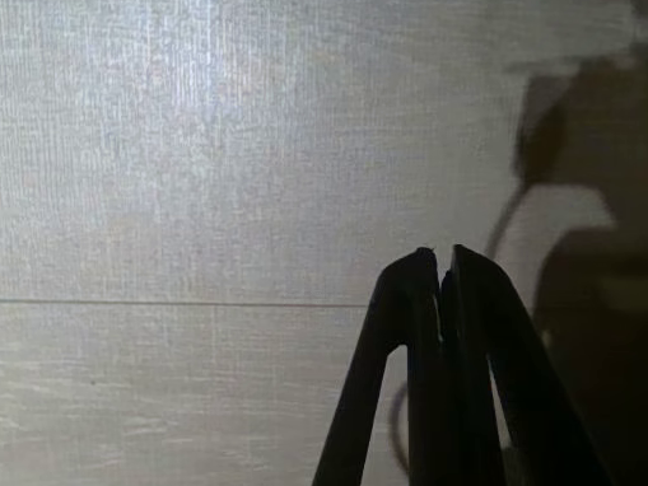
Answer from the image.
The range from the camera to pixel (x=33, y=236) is 522 millimeters.
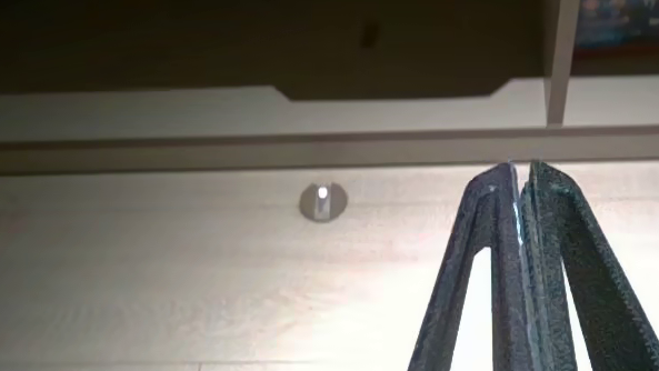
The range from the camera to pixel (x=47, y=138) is 928 millimeters.
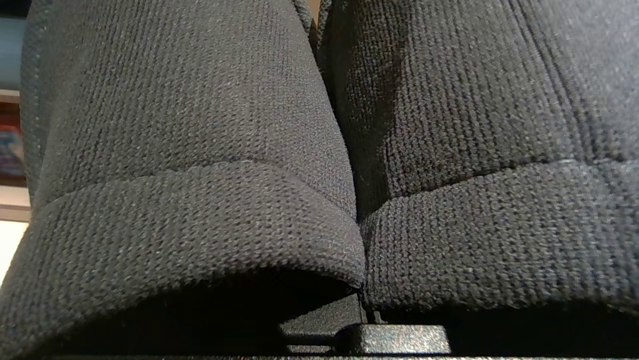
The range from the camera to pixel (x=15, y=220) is 968 millimeters.
